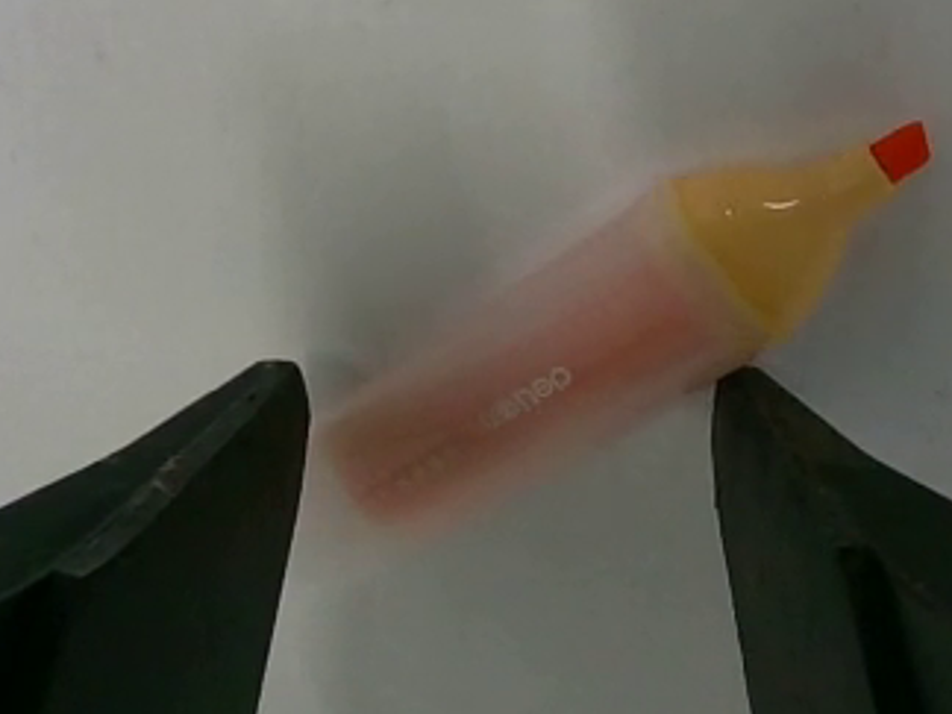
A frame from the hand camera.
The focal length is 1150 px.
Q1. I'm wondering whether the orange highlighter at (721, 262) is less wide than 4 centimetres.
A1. Yep.

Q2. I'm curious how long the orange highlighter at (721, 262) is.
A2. About 8.6 centimetres.

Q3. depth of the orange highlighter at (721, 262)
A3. About 13.1 centimetres.

